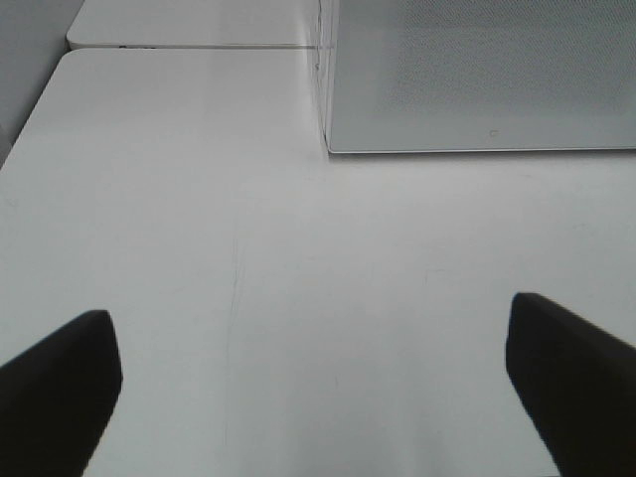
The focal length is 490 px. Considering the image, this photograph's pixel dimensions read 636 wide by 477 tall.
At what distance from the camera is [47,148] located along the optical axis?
1.768 feet

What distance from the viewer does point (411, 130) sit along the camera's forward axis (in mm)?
505

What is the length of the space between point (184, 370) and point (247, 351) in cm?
4.9

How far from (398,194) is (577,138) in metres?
0.207

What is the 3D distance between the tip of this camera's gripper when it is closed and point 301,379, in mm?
262

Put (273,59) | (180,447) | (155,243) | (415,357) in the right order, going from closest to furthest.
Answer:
(180,447), (415,357), (155,243), (273,59)

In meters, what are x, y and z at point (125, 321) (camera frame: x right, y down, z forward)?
(-0.153, 0.084, 0.397)

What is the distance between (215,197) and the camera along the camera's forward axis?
0.494 metres

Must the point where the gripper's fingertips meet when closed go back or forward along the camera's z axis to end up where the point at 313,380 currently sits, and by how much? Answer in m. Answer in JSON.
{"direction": "forward", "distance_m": 0.245}

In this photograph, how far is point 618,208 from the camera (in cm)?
49.5

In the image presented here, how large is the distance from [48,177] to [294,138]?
0.260 m

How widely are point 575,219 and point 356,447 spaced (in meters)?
0.312

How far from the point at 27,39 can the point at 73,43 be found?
102 mm

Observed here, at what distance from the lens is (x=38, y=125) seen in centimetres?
56.5

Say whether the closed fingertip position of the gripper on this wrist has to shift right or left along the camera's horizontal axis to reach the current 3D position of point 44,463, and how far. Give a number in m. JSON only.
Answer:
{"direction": "left", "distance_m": 0.049}

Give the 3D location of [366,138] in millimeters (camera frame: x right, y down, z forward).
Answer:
(52, -81, 509)

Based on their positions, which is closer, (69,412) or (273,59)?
(69,412)

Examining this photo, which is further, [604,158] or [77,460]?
[604,158]

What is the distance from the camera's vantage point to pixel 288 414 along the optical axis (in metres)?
0.349

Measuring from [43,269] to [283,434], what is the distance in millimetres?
254

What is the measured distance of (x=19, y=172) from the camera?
512mm

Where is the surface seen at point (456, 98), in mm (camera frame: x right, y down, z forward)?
(137, -115, 481)

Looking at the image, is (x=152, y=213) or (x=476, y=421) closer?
(x=476, y=421)

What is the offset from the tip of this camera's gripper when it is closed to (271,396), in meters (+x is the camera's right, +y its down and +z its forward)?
(-0.032, 0.098, 0.237)

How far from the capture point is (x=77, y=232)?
45.9 cm

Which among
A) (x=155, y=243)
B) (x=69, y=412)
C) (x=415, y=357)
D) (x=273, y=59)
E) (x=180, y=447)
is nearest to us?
(x=69, y=412)

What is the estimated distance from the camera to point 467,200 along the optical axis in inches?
19.59
